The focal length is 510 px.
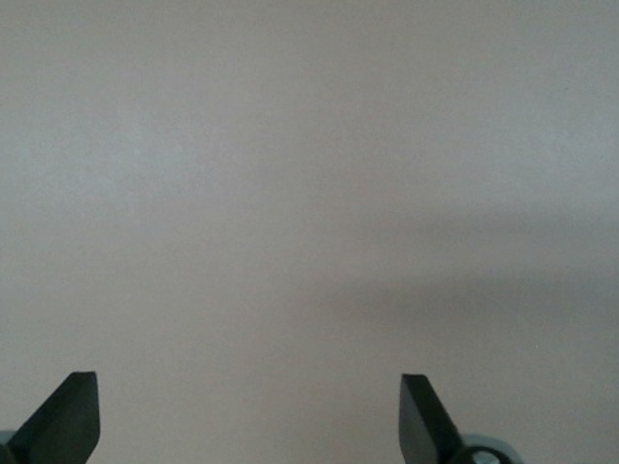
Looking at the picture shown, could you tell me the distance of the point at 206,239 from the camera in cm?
59.8

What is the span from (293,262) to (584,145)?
366 mm

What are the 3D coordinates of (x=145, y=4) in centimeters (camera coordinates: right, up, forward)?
(-19.1, 26.5, 57.4)

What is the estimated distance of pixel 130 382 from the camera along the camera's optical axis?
60.8cm

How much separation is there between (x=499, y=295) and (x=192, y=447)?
40.9cm

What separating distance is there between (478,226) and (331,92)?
0.232m

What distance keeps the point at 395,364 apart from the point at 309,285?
139 mm

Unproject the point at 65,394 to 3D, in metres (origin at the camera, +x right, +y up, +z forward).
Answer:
(-0.064, -0.043, 0.131)

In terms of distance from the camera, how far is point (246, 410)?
2.024 feet

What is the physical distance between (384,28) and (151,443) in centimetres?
56.6

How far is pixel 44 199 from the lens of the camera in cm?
58.6

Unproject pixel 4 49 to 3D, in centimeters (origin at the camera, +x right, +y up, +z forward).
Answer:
(-35.9, 21.5, 57.1)

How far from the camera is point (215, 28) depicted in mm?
580

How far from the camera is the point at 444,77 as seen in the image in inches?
23.44

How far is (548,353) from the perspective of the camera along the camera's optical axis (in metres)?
0.627

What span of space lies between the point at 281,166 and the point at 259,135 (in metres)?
0.045

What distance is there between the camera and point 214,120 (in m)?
0.588

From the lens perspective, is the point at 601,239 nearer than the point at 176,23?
No

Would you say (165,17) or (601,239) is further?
(601,239)

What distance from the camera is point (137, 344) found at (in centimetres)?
60.5
